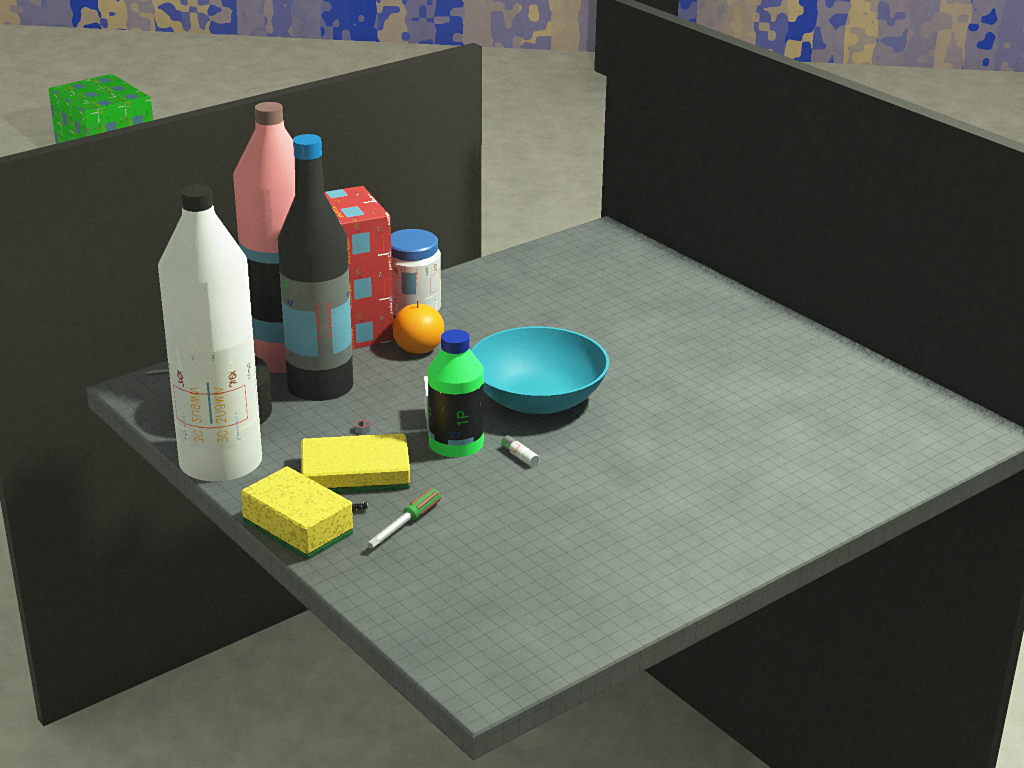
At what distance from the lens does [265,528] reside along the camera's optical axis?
65.65 inches

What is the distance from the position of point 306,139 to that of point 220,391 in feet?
0.95

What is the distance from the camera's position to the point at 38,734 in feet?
8.15

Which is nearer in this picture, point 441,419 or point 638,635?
point 638,635

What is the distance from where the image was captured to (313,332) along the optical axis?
1857 millimetres

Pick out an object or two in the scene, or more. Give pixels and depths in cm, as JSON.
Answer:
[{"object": "bottle", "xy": [209, 344], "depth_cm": 167.6}, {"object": "screwdriver", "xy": [409, 515], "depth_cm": 168.7}]

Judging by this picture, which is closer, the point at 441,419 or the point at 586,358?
the point at 441,419

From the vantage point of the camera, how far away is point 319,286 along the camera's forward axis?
1830 mm

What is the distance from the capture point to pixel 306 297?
1.84 meters

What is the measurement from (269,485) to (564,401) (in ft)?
1.14

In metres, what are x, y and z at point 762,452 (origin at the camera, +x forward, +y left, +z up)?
(1.817, -0.271, -0.074)

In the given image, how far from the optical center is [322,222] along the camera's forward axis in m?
1.81

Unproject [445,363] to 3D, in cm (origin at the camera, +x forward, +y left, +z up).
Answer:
(176.0, 7.0, 2.2)

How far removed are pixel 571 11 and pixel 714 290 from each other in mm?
3116

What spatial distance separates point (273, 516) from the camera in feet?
5.41

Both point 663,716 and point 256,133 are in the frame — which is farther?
point 663,716

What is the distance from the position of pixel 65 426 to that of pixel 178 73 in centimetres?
284.1

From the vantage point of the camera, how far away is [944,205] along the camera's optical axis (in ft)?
6.10
